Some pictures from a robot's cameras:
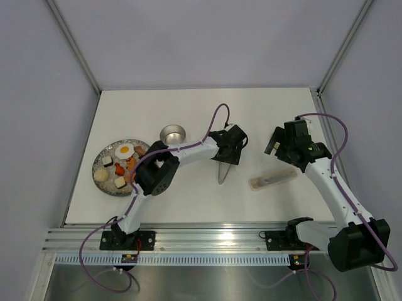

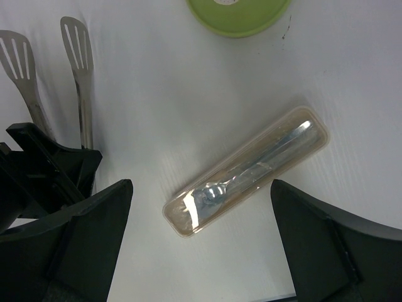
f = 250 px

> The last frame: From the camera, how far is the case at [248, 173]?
The camera is 27.5cm from the case at [248, 173].
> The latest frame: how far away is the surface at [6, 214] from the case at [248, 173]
approx 22.7cm
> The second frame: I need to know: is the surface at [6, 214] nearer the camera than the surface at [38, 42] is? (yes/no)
yes
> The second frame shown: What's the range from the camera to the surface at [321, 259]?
About 8.8cm from the camera.
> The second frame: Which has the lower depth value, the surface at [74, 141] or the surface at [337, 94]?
The surface at [337, 94], by the look of it.
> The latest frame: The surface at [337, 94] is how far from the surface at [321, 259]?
I get 21.7cm.
